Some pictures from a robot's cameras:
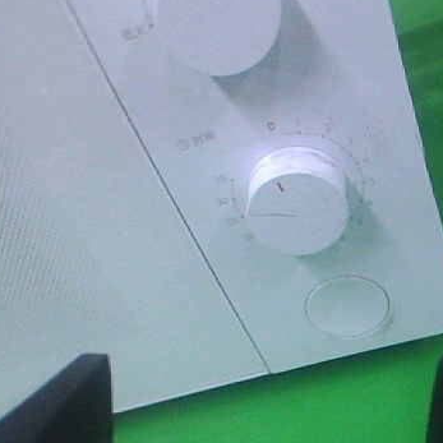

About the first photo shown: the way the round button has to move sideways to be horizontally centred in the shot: left.
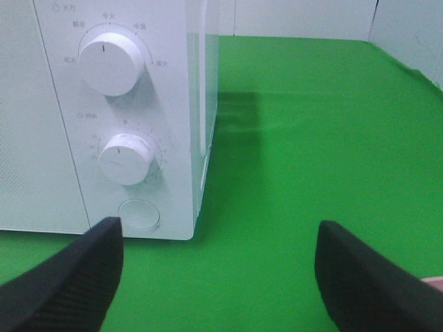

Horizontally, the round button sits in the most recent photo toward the left.
